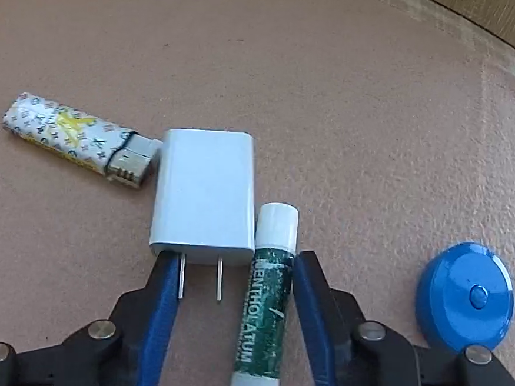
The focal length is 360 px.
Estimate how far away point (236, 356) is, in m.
0.108
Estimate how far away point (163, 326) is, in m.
0.091
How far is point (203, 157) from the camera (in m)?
0.129
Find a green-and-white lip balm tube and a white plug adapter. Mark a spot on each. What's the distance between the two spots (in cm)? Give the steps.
Green-and-white lip balm tube: at (255, 377), depth ≈ 10.2 cm
White plug adapter: at (202, 218), depth ≈ 11.6 cm
Gap in the image plane ≈ 5.3 cm
Depth gap = 11.6 - 10.2 = 1.4 cm
Total distance = sqrt(gap in the image plane^2 + depth gap^2) = sqrt(5.3^2 + 1.4^2) = 5.5 cm
